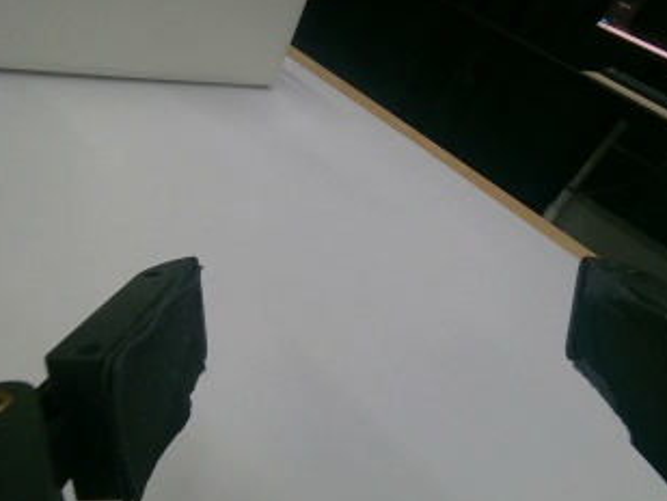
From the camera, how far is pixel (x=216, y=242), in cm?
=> around 25.1 centimeters
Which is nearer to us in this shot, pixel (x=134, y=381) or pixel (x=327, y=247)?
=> pixel (x=134, y=381)
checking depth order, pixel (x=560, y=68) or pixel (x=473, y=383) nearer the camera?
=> pixel (x=473, y=383)
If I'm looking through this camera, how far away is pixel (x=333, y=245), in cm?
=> around 29.0 centimeters
